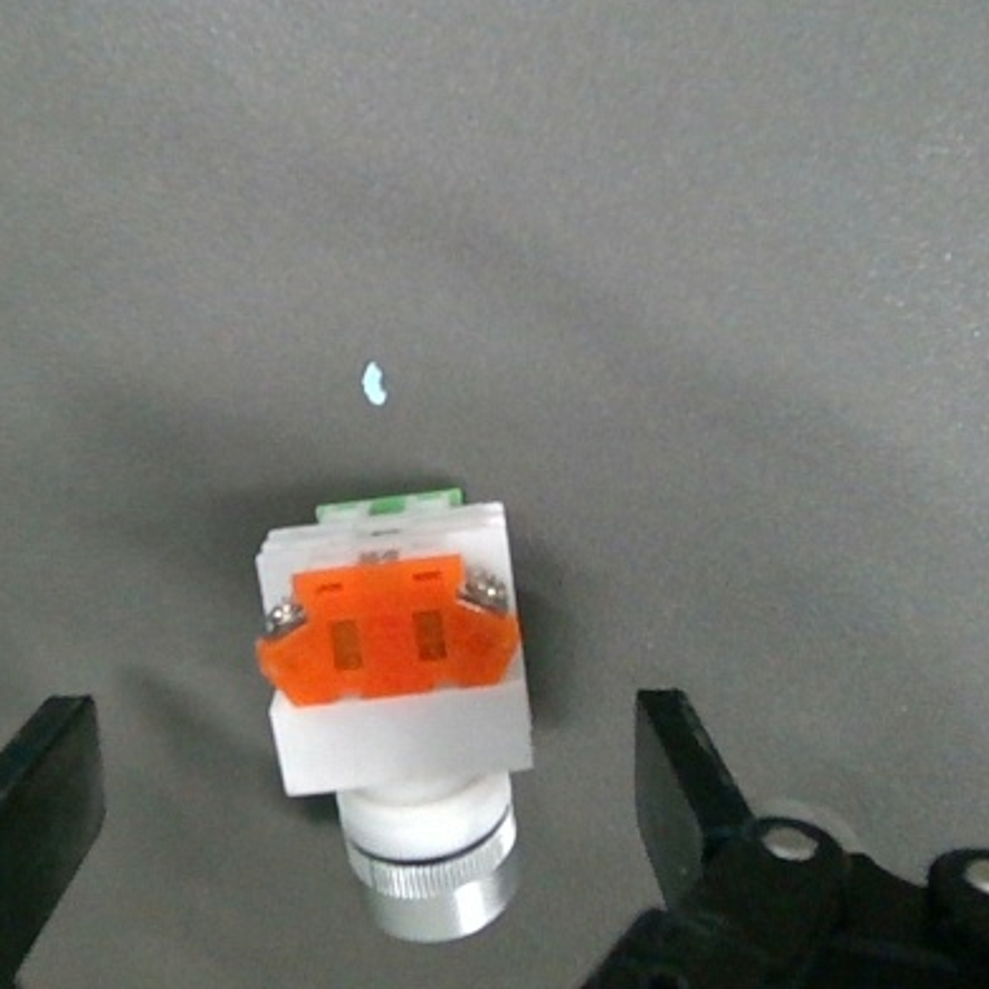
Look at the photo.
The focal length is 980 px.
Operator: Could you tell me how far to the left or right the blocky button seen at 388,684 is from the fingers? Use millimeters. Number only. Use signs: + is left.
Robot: -4
